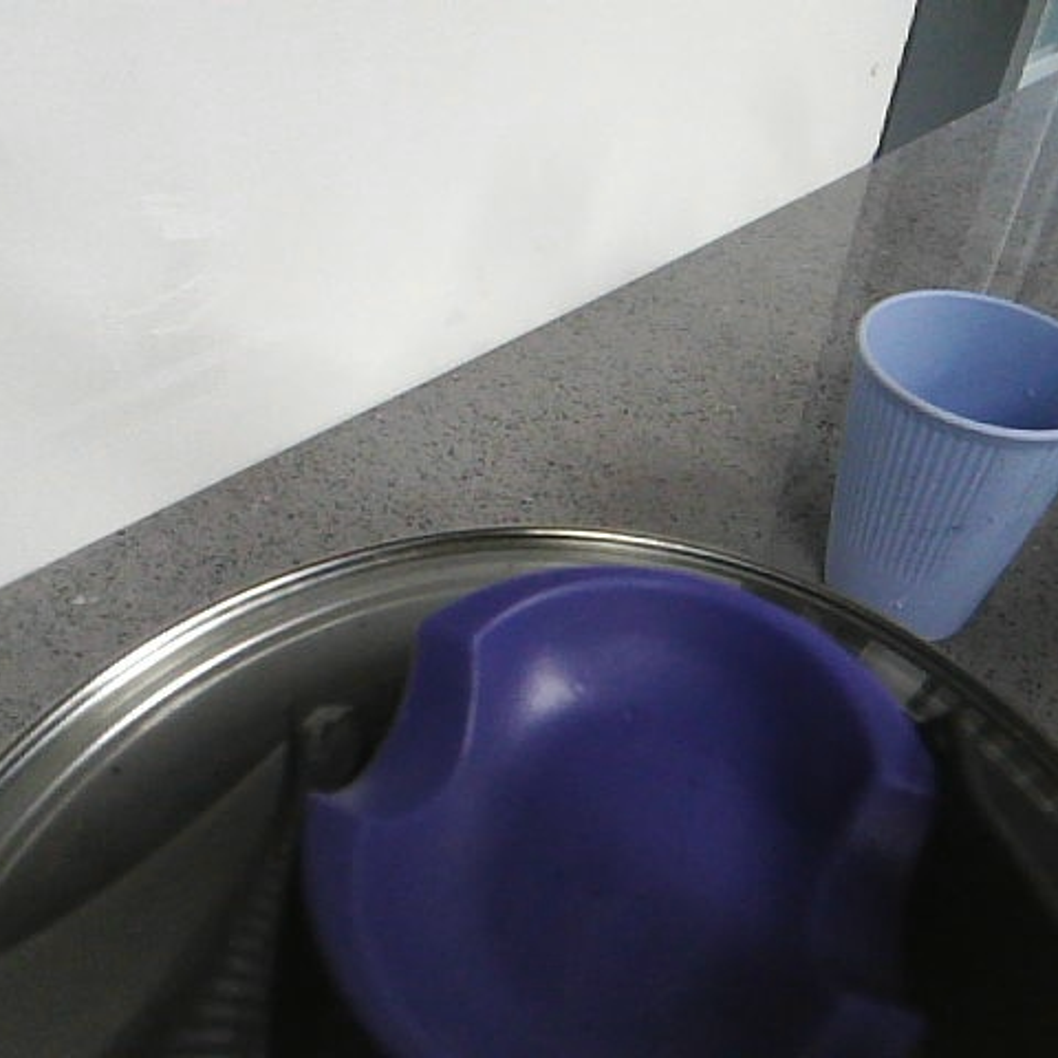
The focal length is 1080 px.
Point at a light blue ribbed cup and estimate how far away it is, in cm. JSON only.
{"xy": [979, 397], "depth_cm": 38.8}
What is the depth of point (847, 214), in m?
0.664
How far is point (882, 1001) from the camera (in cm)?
9.3
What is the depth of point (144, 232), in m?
0.335
